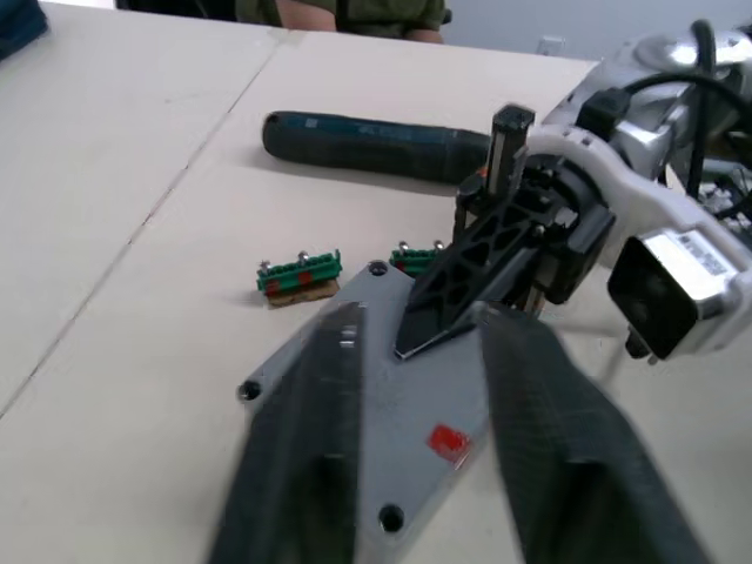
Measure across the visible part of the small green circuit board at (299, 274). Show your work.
Physical size ≈ 4.8 cm
Endpoints: (258, 285), (340, 264)
Apparent size = √((340 - 258)² + (285 - 264)²) = 85 px
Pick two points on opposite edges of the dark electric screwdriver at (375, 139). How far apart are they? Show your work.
Physical size ≈ 3.6 cm
Endpoints: (372, 171), (377, 122)
Apparent size = √((377 - 372)² + (171 - 122)²) = 49 px
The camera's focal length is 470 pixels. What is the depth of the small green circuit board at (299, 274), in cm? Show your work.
Depth = focal length · physical size / apparent size = 470 · 4.8 / 85 = 26.5 cm
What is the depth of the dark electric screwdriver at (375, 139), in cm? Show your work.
Depth = focal length · physical size / apparent size = 470 · 3.6 / 49 = 34.5 cm
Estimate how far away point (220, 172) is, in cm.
35.0
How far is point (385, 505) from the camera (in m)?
0.131
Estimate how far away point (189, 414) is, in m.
0.215
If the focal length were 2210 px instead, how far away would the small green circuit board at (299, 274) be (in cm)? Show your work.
Depth = focal length · physical size / apparent size = 2210 · 4.8 / 85 = 124.8 cm
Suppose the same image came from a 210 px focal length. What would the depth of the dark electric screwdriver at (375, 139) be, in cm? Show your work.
Depth = focal length · physical size / apparent size = 210 · 3.6 / 49 = 15.4 cm
